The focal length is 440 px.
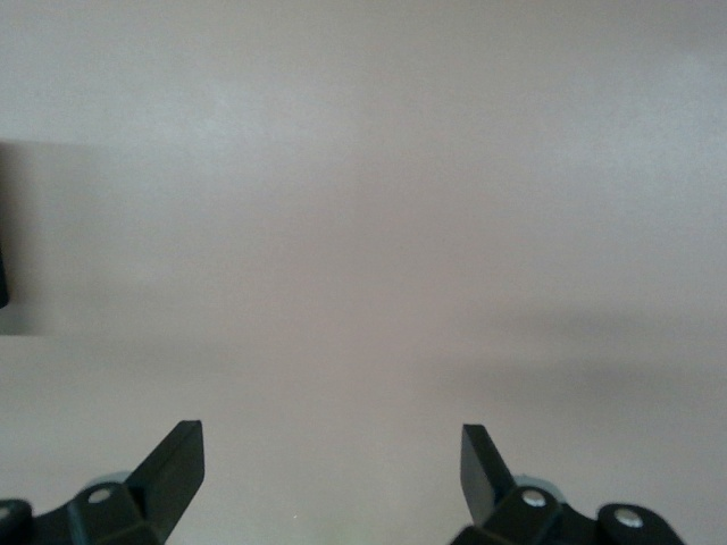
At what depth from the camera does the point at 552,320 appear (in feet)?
1.783

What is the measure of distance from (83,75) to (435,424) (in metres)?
0.624

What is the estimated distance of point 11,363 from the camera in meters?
0.611

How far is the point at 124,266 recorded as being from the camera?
22.54 inches

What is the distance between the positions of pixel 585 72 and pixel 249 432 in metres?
0.614

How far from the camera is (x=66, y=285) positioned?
58.4cm

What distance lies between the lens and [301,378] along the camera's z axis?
583mm

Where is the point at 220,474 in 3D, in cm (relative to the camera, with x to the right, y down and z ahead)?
(-20.6, 28.3, 61.8)

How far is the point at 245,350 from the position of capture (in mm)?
581

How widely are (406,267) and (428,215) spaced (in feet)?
0.228

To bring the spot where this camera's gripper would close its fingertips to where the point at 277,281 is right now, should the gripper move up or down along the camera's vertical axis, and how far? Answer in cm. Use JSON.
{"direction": "up", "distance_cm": 5.1}

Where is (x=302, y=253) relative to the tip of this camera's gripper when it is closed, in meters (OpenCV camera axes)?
(-0.069, -0.085, 0.388)

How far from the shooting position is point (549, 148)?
507mm

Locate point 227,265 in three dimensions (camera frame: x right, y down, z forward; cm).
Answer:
(-17.7, -1.2, 56.2)

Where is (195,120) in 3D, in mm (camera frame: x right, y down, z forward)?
(-207, -187, 532)

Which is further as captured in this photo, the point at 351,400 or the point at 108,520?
the point at 351,400

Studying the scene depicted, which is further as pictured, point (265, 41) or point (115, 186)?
point (115, 186)

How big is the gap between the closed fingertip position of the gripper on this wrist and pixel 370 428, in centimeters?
45.0

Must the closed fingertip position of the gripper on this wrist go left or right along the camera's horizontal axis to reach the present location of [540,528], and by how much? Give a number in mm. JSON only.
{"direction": "right", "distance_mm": 48}

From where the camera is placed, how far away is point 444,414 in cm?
57.6

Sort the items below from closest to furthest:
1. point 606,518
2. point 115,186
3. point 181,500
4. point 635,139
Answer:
point 606,518
point 181,500
point 635,139
point 115,186

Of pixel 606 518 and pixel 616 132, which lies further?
pixel 616 132

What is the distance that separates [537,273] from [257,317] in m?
0.357

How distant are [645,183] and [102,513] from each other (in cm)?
58.3

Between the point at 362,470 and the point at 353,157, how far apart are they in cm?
41.6

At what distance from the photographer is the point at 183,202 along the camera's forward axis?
55.2 centimetres

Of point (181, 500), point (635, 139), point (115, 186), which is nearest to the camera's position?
point (181, 500)
